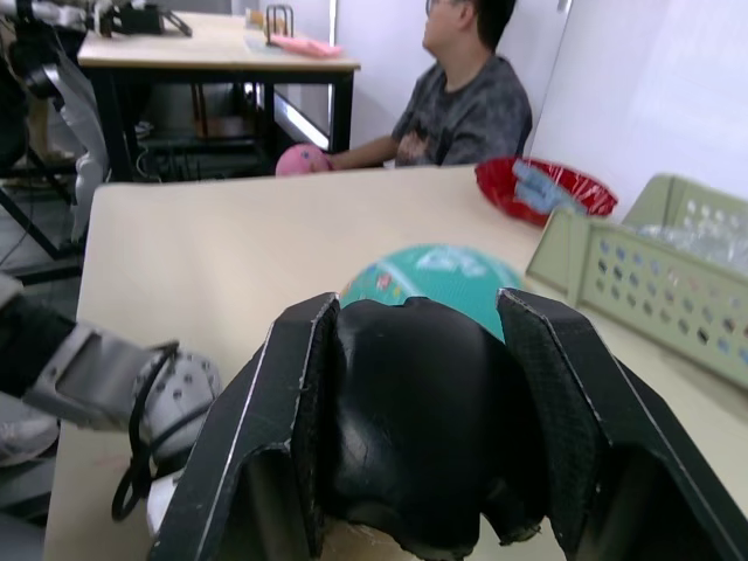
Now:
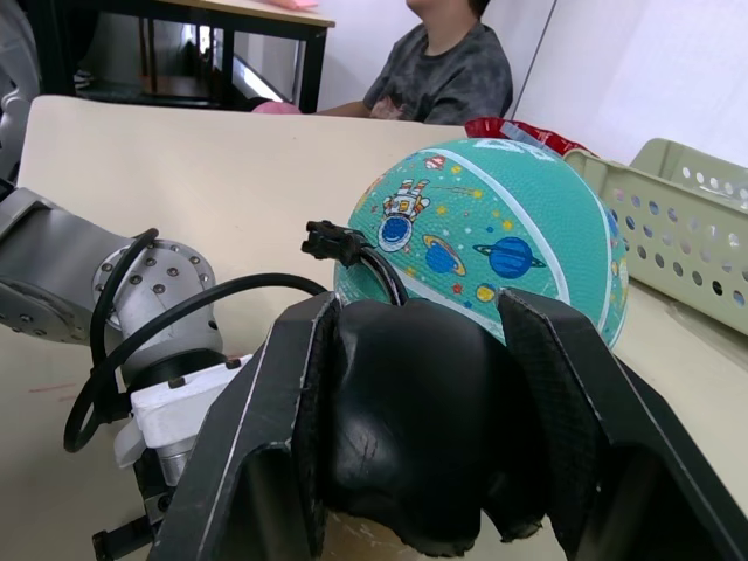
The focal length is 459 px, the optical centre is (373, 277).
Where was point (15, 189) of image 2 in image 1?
[76, 324]
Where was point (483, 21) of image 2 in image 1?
[498, 53]
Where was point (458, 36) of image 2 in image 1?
[473, 72]
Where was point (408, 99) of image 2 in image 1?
[431, 133]
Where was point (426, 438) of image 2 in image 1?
on the gripper
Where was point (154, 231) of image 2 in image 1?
[176, 343]
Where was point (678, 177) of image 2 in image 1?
[682, 212]
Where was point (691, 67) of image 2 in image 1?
[697, 95]
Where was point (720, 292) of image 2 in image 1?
[705, 340]
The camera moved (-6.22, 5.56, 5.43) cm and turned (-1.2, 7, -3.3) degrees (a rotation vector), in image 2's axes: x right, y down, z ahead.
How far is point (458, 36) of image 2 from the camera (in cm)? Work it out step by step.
In image 1: (473, 72)
Lens distortion: small
Without the rotation = (473, 72) rotated by (1.2, -7, 3.3) degrees = (428, 69)
Disparity in y = 69 − 36 = 33 px
Pixels from centre = 69 − 277 = -208 px
Depth = (focal length × move down − pixels from centre × move ahead) ÷ disparity = (459 × 5.56 − (-208) × 5.43) ÷ 33 = (2552.04 − (-1129.44)) ÷ 33 = 3681.48 ÷ 33 = 111.6 cm
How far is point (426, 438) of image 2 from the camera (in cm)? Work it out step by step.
In image 1: it moves with the camera, so can't triangulate
Depth by eye ≈ 6.8 cm
